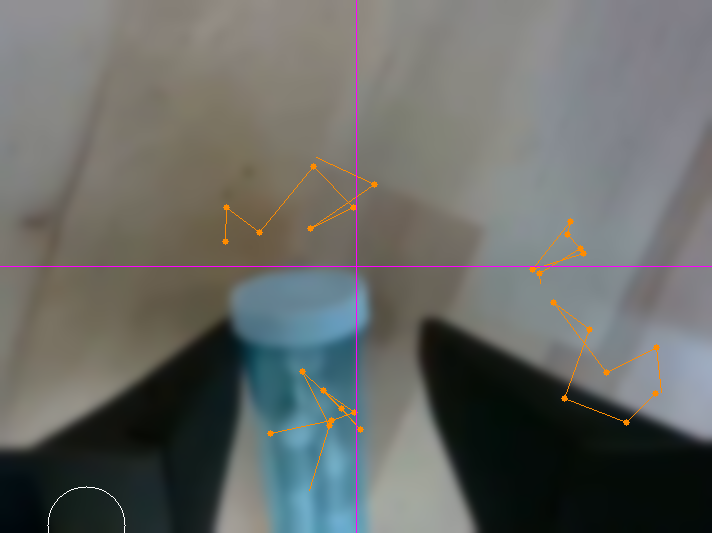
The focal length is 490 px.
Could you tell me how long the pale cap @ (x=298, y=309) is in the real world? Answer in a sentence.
My estimate is 25 millimeters.
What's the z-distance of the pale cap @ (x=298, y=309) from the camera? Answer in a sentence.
The pale cap @ (x=298, y=309) sits about 85 millimeters away.
